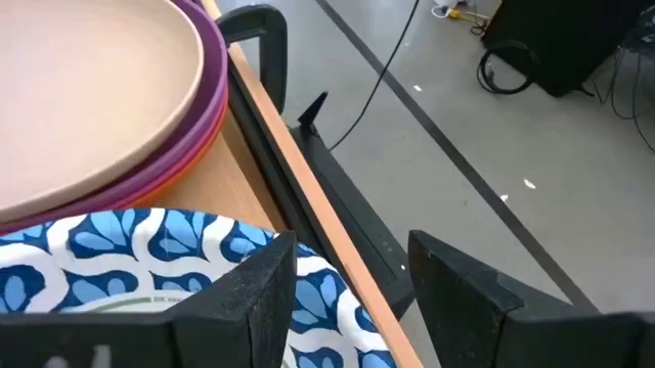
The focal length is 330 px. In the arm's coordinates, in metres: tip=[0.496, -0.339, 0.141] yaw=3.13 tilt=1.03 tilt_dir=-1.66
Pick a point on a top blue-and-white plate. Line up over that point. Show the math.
Top blue-and-white plate: at (154, 255)
Going straight down, the gripper lands at: (343, 275)
Gap right in the picture ≈ -0.075 m
Gap up in the picture ≈ 0.006 m
Picture right, in the arm's axes = (cos(yaw), sin(yaw)) = (cos(3.13), sin(3.13)) = (-1.000, 0.012)
Picture up, in the arm's axes = (-sin(yaw), cos(yaw)) = (-0.012, -1.000)
Move = gap right × picture right + gap up × picture up = -0.075 × (-1.000, 0.012) + 0.006 × (-0.012, -1.000) = (0.075, -0.007) m
Goal = tip + move = (0.496, -0.339) + (0.075, -0.007) = (0.571, -0.346) m
Length of the move = √(0.075² + (-0.007)²) = 0.075 m
Already lined up (within 0.02 m)? 0.075 ≥ 0.02, so no
